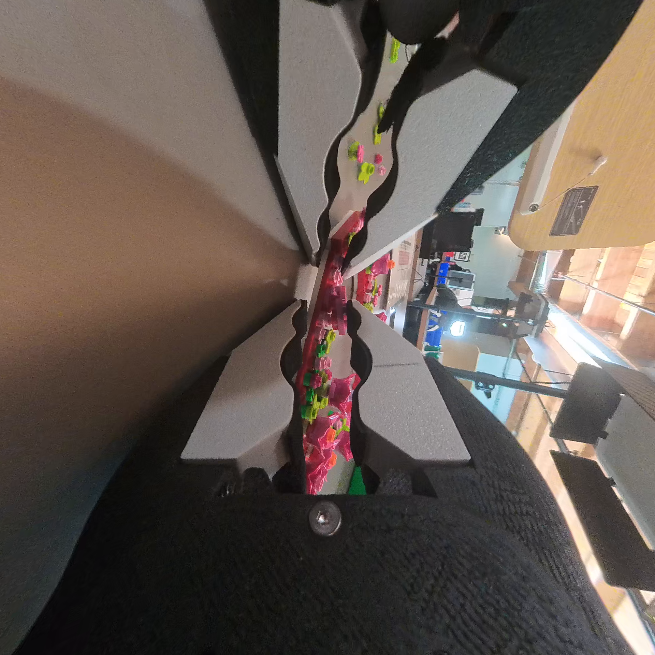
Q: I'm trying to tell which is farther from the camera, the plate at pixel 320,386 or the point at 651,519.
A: point at 651,519
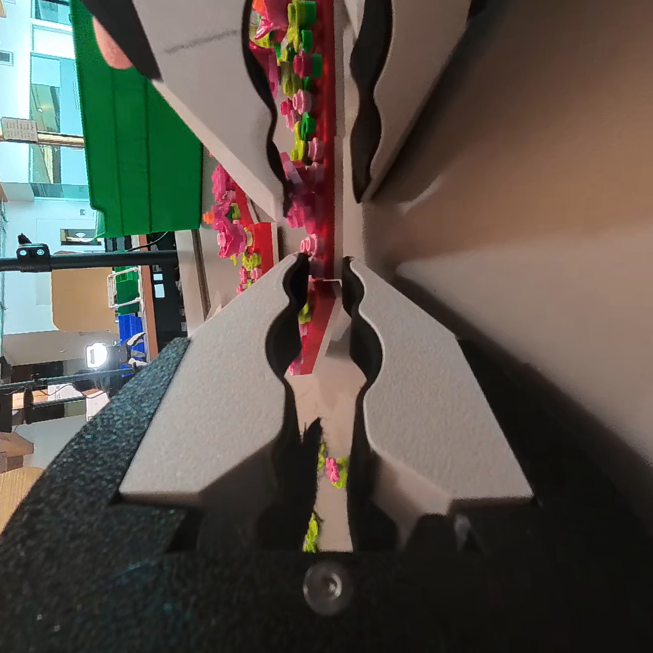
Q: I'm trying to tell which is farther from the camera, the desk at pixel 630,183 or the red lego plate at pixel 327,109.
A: red lego plate
